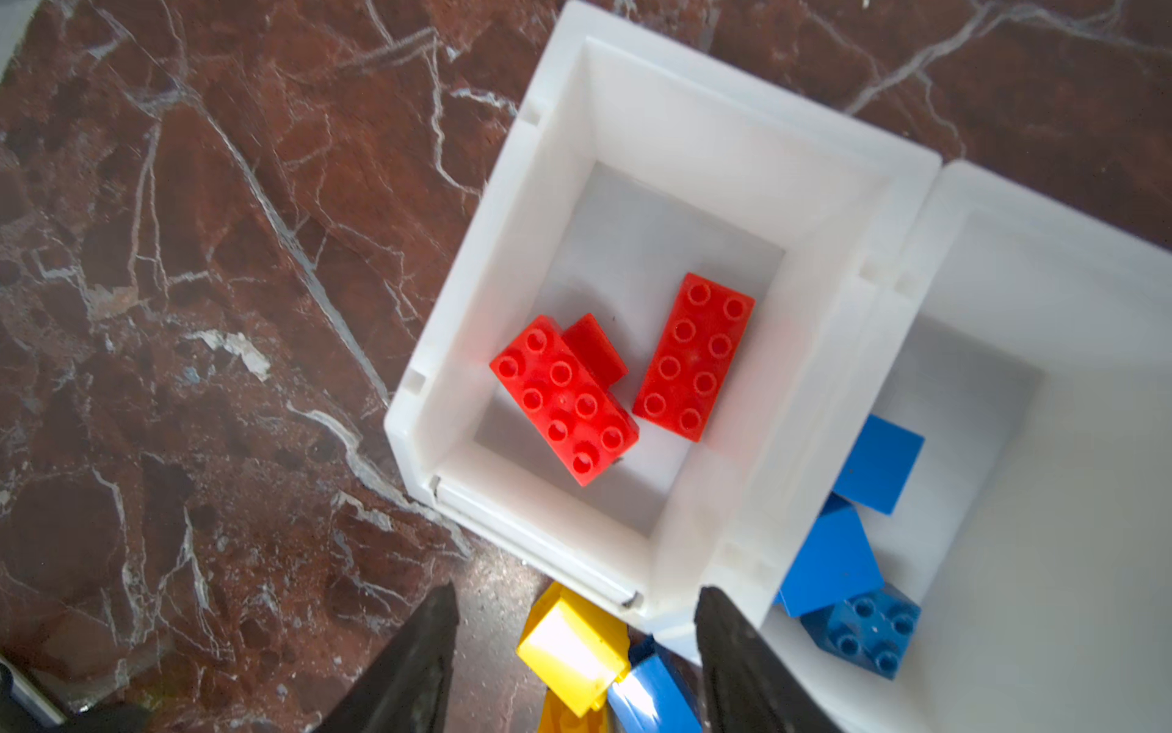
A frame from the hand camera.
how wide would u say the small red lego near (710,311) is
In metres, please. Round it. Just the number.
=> 0.03
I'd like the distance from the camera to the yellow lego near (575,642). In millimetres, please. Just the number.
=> 177
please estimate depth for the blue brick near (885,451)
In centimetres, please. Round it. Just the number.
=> 16
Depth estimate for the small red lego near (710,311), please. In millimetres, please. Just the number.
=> 179
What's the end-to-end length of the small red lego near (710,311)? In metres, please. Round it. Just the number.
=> 0.06
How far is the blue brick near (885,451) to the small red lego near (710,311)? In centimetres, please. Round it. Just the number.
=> 8
